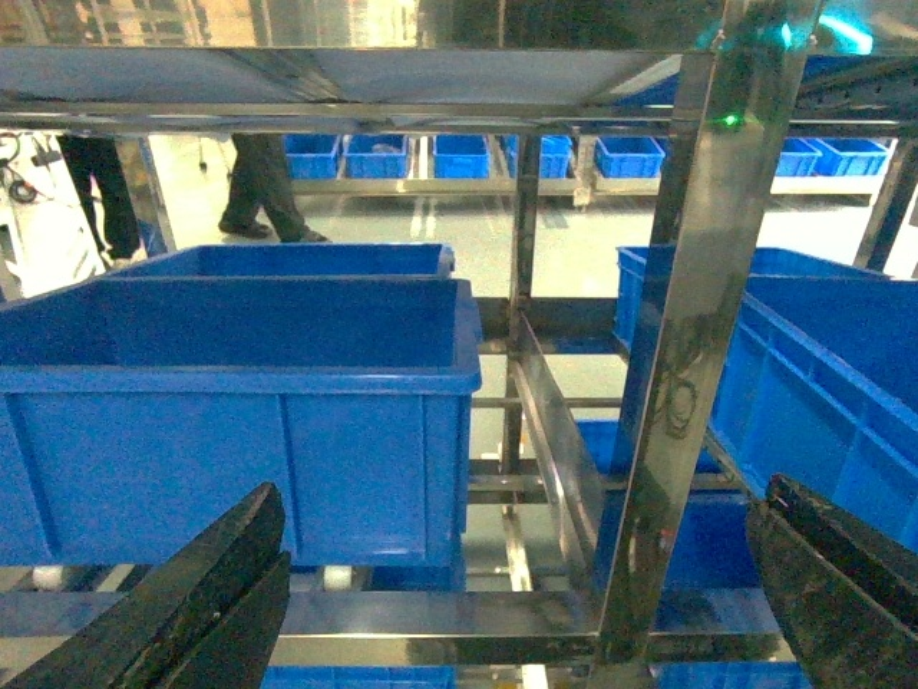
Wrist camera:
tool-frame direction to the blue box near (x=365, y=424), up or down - down
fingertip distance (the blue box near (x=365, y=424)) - 325 mm
